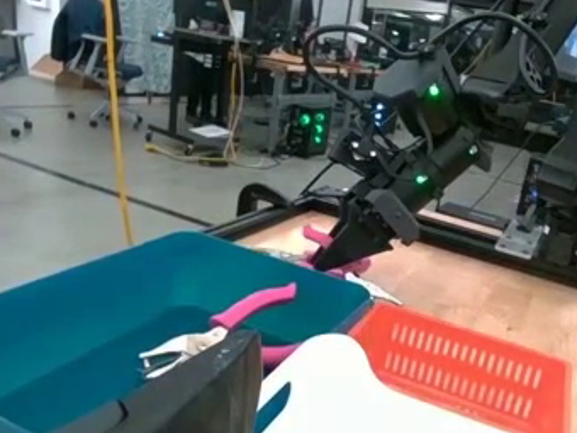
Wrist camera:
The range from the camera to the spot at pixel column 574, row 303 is 26 inches.
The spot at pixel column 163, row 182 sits 144 inches from the camera.
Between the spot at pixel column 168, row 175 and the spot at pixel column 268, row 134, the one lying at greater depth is the spot at pixel column 268, row 134.
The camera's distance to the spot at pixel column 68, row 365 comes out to 16 inches.
